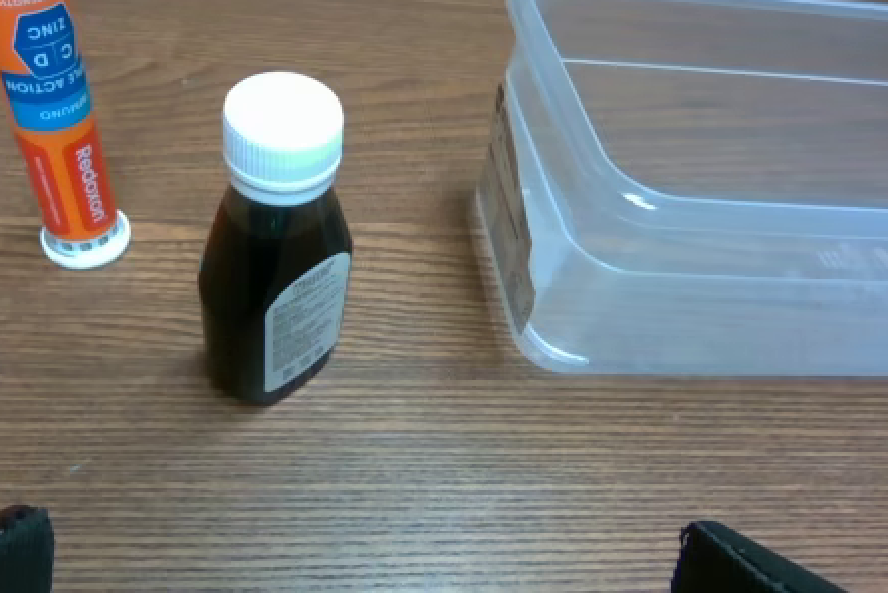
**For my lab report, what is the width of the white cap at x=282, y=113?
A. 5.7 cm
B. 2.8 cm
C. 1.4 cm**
B

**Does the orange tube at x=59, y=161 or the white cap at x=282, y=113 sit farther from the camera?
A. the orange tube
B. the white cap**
A

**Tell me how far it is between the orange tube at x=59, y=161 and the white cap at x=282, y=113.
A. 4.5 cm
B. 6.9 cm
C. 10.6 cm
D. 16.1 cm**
C

